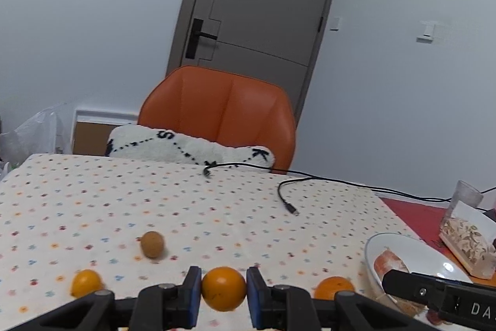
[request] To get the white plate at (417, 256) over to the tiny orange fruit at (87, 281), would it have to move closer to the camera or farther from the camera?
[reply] closer
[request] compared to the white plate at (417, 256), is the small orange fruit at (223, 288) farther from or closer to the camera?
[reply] closer
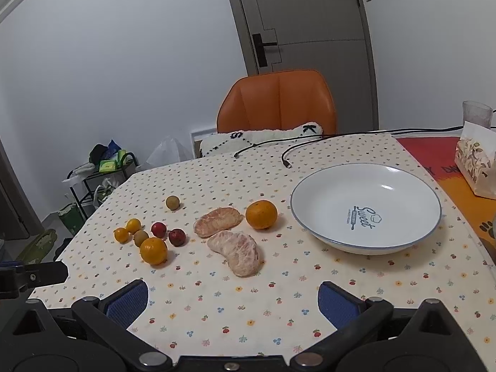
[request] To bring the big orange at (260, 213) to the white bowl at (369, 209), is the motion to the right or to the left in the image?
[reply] right
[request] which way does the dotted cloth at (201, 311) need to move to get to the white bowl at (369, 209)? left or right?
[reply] right
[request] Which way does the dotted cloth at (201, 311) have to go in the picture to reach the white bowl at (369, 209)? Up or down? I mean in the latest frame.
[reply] up
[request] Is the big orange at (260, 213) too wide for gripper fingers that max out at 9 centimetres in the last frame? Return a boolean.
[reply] False
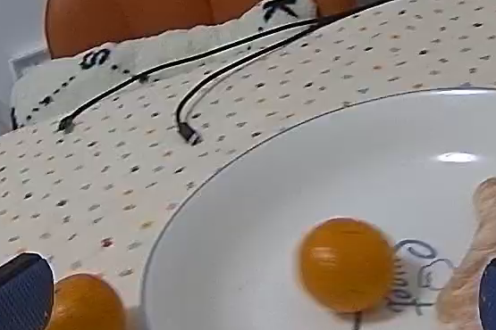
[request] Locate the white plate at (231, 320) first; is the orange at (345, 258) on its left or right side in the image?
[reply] right
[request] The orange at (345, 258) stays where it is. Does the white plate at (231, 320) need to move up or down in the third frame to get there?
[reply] up
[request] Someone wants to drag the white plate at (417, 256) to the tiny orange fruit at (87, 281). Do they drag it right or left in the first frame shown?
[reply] left
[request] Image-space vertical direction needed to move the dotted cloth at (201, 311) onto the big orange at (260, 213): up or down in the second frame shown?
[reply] up
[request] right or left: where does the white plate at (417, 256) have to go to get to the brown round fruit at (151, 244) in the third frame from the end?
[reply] left
